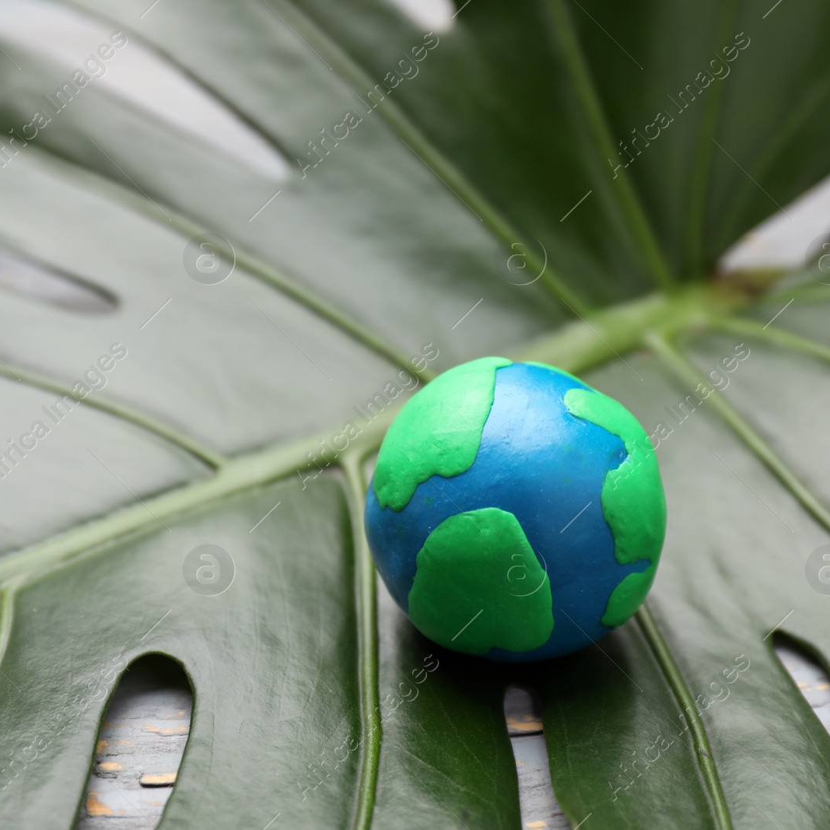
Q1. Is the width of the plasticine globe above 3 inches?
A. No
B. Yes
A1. A

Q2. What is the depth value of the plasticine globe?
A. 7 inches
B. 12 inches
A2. A

